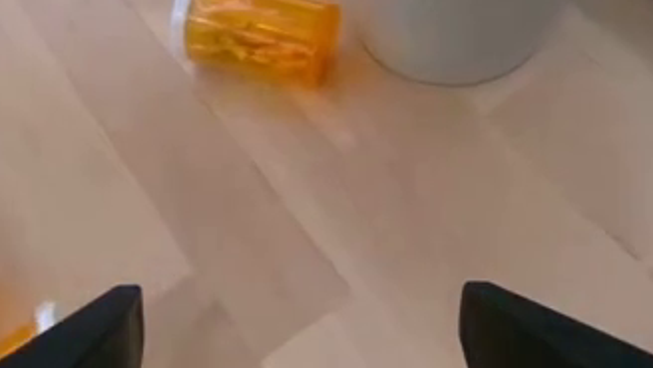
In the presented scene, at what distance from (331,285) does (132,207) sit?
0.098m

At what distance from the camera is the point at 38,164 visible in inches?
11.77

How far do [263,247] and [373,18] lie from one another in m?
0.107

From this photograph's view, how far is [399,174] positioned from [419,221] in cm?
2.3

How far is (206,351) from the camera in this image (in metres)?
0.256

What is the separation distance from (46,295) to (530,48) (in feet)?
0.776

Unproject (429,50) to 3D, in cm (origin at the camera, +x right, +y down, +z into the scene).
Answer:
(4.2, -5.5, 27.3)

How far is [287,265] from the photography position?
0.268 meters

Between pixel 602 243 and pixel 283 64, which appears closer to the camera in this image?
pixel 602 243

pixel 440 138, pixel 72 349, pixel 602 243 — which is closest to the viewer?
pixel 72 349

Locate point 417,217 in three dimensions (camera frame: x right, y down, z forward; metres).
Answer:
(0.037, 0.014, 0.272)

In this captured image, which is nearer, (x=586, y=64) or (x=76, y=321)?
(x=76, y=321)

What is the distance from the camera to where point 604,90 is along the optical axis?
28.9 centimetres

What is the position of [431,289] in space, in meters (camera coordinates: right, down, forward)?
(0.041, 0.042, 0.259)

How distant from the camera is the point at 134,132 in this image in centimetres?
30.1

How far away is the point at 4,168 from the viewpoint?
300 mm

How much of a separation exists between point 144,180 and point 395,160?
0.114 meters

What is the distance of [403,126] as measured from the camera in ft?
0.952

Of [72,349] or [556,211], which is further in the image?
[556,211]

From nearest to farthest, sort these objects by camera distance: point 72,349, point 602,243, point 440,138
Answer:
1. point 72,349
2. point 602,243
3. point 440,138

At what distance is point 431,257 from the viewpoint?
265 mm

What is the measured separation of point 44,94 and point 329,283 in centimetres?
17.7

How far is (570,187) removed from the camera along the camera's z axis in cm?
27.2
